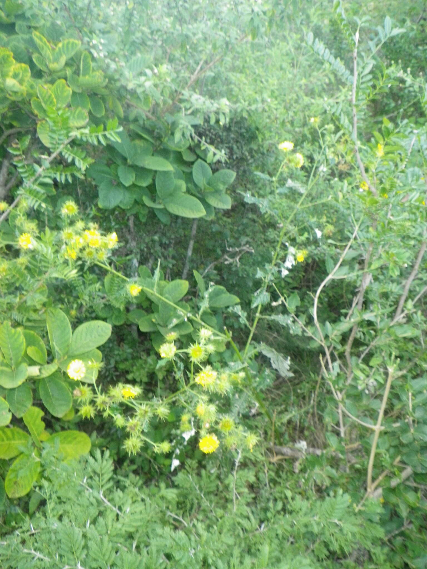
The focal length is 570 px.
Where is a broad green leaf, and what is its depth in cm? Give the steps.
Pixel: (22, 475)
Edge pixels: (9, 497), (35, 452)
Size in the image = √((35 - 9)² + (497 - 452)²) = 52 px
Physical size ≈ 10.0 cm
Depth = focal length × physical size / size in the image = 570 × 10.0 / 52 = 109.6 cm
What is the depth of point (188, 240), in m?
1.604
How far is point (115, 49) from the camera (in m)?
1.252
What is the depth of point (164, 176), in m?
1.353
